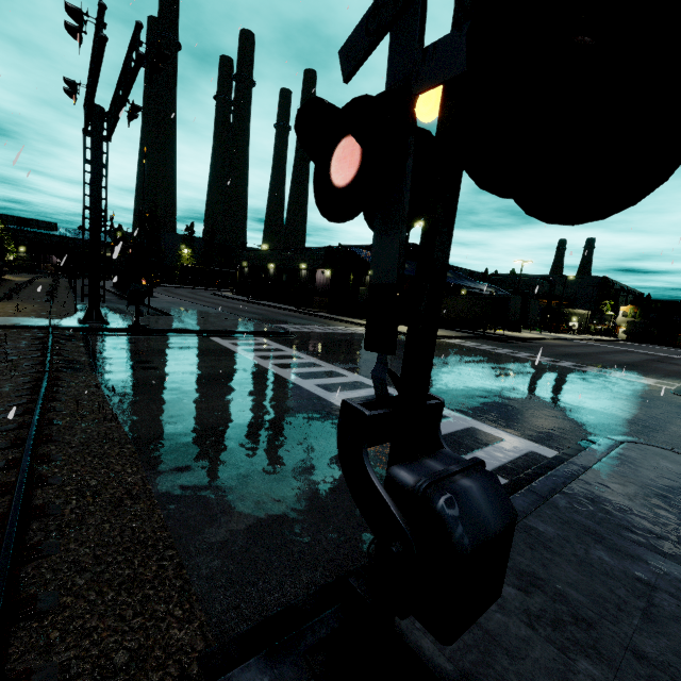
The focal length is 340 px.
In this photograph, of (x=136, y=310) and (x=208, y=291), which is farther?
(x=208, y=291)

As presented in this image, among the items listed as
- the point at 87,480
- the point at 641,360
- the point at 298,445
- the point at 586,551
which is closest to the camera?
the point at 586,551

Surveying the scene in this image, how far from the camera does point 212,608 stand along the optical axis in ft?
9.82

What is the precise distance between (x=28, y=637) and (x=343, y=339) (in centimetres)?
1912

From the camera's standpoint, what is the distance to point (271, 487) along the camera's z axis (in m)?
4.87

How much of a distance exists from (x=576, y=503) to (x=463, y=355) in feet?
53.2

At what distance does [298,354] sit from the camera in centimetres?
1483

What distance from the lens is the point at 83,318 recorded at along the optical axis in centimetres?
1470

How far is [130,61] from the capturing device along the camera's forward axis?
990 centimetres

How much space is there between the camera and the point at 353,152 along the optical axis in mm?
2113

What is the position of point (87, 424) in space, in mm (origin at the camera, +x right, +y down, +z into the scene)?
(-4433, 1465, 5973)

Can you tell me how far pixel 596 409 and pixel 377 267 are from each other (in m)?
12.9

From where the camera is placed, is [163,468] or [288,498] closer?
[288,498]

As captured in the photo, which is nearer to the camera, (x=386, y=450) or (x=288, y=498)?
(x=288, y=498)

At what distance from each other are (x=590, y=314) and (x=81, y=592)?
8314 cm

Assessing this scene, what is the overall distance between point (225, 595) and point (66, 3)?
39.7ft

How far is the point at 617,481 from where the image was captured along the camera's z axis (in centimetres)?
577

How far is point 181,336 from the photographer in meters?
15.8

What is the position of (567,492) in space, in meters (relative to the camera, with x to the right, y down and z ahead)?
(3.48, 2.32, 5.21)

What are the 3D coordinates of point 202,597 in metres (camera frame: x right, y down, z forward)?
(-1.25, 2.33, 3.08)

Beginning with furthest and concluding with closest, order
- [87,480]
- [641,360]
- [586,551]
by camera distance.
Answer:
[641,360] → [87,480] → [586,551]

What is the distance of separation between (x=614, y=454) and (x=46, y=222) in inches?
3858

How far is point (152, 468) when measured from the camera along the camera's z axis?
4992 millimetres
